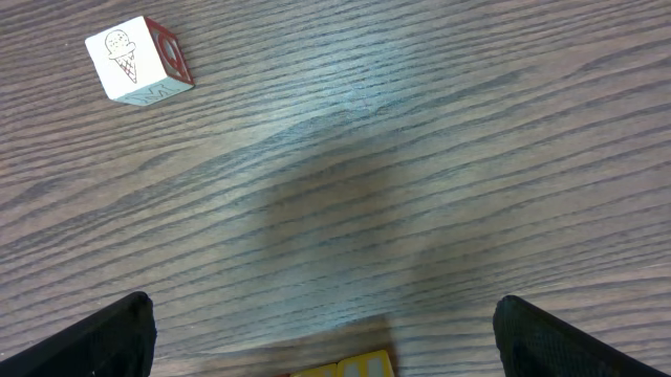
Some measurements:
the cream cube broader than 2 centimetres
yes
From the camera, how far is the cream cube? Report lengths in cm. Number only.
15.2
